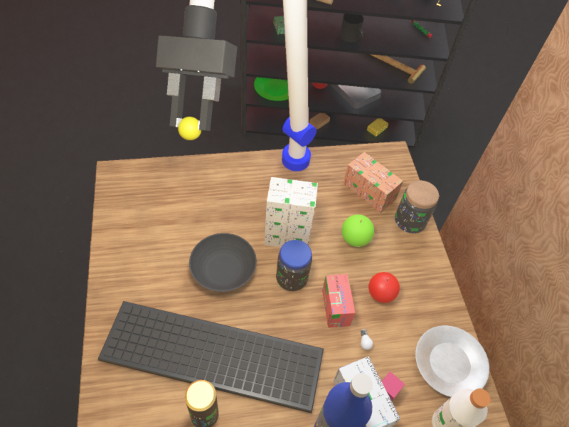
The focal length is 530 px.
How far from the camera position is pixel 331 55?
2274 millimetres

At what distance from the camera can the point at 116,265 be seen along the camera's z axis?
1178 mm

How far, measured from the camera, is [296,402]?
1.02 metres

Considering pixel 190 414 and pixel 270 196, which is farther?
pixel 270 196

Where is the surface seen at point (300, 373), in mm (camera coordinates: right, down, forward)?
(32, 319, 1050)

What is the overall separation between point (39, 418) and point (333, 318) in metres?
1.16

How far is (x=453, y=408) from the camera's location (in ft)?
3.02

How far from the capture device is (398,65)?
2234 millimetres

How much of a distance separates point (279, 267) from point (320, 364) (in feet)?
0.71

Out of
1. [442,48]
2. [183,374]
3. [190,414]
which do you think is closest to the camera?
[190,414]

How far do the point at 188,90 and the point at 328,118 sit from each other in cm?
70.5

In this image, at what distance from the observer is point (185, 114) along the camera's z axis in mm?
2499

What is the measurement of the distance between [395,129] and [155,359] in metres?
1.79

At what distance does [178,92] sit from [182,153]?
1.42 metres

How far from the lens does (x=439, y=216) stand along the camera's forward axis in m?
2.25

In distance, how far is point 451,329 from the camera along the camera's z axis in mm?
1124

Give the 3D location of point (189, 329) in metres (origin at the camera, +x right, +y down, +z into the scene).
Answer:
(-0.196, 0.239, 1.089)

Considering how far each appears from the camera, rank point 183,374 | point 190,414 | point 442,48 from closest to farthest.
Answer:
point 190,414 → point 183,374 → point 442,48

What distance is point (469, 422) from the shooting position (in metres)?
0.91

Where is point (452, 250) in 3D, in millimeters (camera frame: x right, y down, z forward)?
(583, 129, 1828)

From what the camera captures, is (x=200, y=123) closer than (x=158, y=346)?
Yes

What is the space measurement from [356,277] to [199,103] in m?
1.61

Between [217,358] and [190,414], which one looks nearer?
[190,414]
